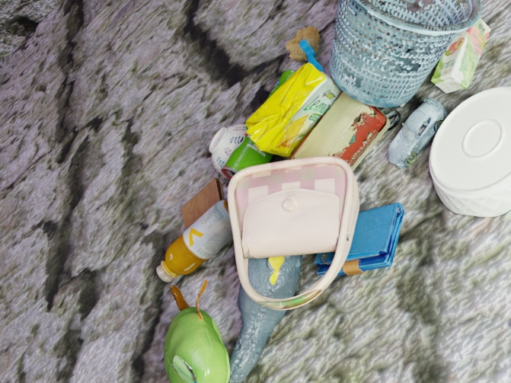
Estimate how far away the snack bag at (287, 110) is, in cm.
118.2
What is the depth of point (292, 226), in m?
0.958
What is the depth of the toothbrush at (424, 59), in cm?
119.0
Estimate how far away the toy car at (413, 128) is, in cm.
109.4
